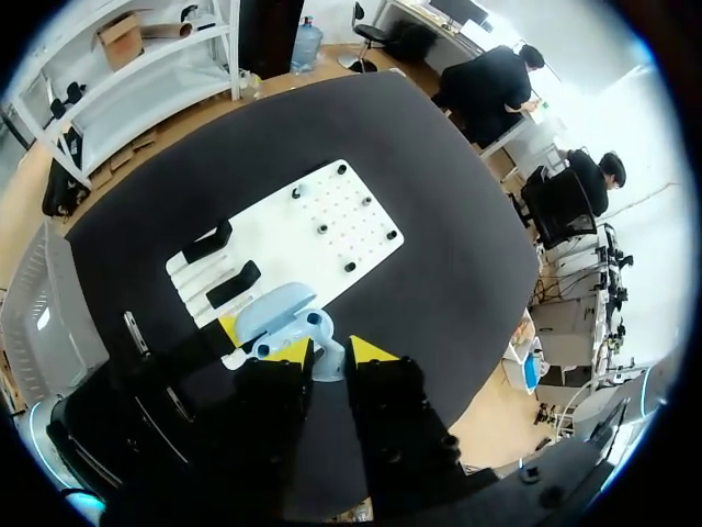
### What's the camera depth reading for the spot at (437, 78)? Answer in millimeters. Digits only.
1907

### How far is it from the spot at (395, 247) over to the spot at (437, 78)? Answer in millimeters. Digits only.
2791

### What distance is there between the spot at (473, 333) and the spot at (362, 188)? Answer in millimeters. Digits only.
313

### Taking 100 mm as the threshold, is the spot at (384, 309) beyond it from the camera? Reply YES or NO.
YES.

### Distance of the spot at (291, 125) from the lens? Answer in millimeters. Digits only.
337

